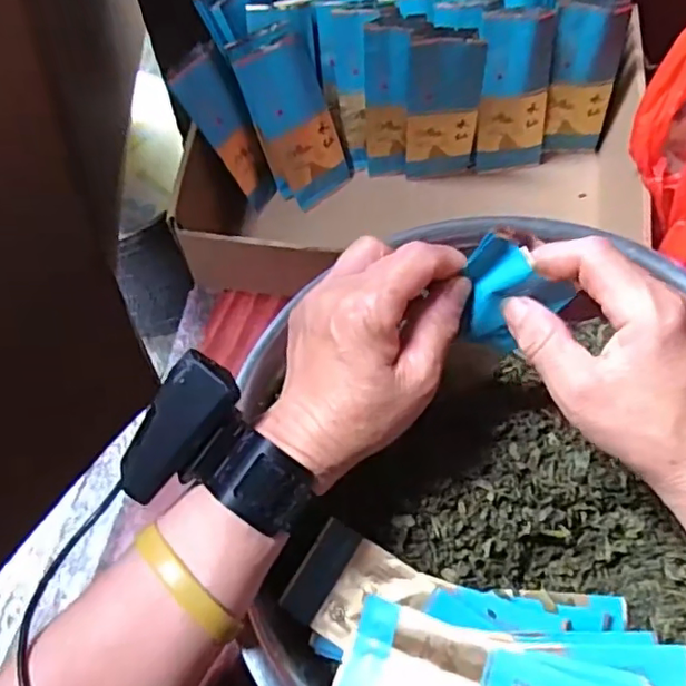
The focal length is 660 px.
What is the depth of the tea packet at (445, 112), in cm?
53.2
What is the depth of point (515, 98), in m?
0.533
